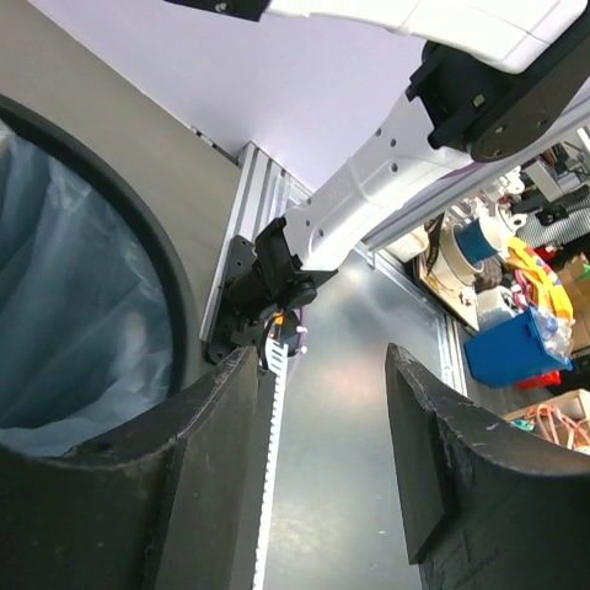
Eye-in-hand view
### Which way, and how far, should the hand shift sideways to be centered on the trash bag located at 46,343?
Left by 13.8 cm

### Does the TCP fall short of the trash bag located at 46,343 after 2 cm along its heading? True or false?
True

